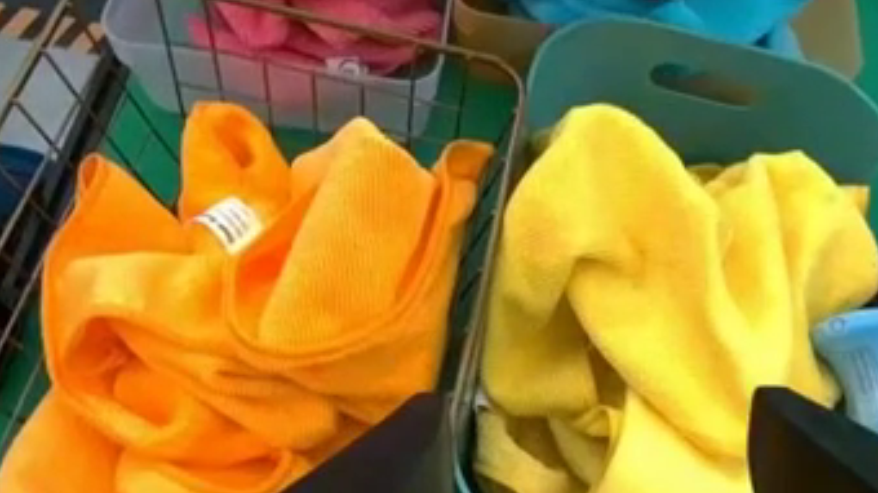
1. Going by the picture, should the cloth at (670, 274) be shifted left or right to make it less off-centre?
left
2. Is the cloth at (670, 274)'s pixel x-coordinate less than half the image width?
no
